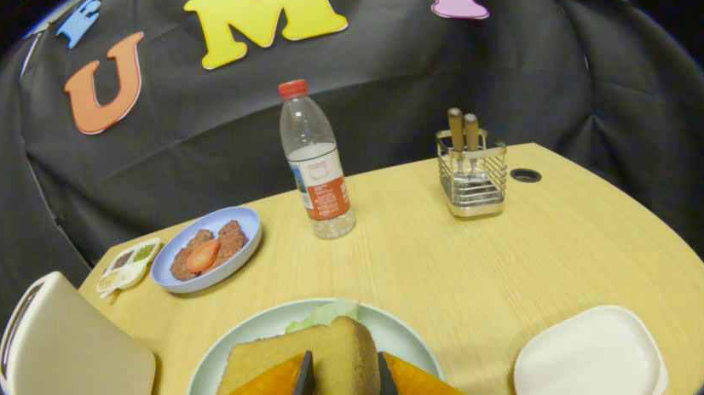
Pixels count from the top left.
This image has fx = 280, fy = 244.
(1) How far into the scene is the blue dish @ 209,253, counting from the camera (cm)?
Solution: It's roughly 36 cm from the lens.
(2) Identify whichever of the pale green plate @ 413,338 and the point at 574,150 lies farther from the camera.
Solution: Probably the point at 574,150.
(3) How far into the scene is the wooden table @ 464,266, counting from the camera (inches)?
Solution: Roughly 11 in from the viewpoint.
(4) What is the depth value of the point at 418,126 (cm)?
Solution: Somewhere near 67 cm.
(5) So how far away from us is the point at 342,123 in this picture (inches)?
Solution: I'd estimate 25 in.
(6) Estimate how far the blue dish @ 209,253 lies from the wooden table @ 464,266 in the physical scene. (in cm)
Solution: roughly 34 cm
